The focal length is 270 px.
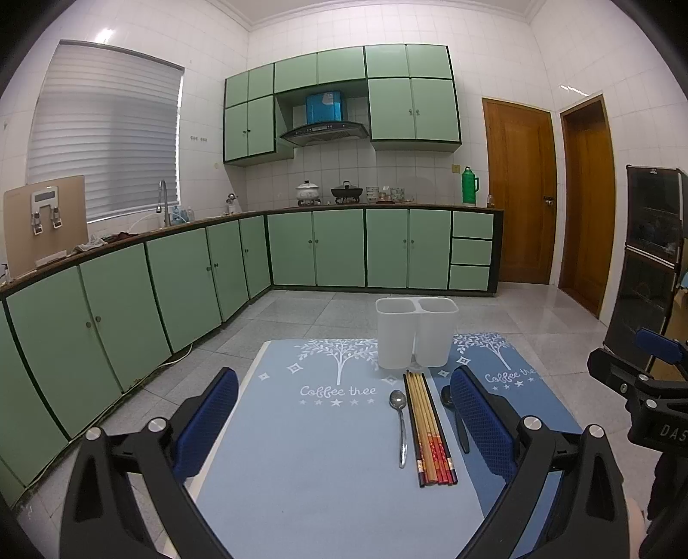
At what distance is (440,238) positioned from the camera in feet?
6.779

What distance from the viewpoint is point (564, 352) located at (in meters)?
1.204

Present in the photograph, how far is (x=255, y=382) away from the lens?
46.3 cm

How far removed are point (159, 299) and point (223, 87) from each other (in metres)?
2.459

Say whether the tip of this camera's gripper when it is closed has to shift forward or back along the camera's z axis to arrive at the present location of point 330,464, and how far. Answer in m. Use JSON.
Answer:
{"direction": "forward", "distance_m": 0.164}

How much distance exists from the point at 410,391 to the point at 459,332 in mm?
1356

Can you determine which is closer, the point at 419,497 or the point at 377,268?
the point at 419,497

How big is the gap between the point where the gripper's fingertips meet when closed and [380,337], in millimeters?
355

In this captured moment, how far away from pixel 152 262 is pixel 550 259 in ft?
11.839

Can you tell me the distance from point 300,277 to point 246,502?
2312 mm

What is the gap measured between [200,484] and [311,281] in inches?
89.38

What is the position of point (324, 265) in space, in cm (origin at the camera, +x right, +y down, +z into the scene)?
(-17.6, -24.2, 239.5)

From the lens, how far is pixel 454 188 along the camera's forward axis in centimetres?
237.1

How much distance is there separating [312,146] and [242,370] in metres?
2.343

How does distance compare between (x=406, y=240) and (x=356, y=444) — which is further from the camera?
(x=406, y=240)

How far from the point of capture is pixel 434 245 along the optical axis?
2.101 meters

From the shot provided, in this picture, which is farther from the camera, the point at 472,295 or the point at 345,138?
the point at 345,138

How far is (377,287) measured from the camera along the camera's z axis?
2.351 meters

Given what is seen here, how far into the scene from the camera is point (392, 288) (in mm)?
2320

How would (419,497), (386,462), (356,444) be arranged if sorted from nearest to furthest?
(419,497) → (386,462) → (356,444)

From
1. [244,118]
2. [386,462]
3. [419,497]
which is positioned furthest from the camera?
[244,118]

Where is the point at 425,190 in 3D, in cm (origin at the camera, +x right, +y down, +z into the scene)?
(83.4, -103.0, 245.2)

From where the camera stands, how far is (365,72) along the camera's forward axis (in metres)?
1.753

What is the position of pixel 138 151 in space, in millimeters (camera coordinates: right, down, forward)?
(-1559, -1072, 1327)

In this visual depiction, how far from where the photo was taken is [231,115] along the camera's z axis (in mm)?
2139

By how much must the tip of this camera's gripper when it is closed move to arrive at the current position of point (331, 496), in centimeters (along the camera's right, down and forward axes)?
(-1.4, 20.9, 11.6)

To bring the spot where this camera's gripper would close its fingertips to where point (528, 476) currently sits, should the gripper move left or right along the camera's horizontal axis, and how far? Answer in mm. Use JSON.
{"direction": "right", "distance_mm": 48}
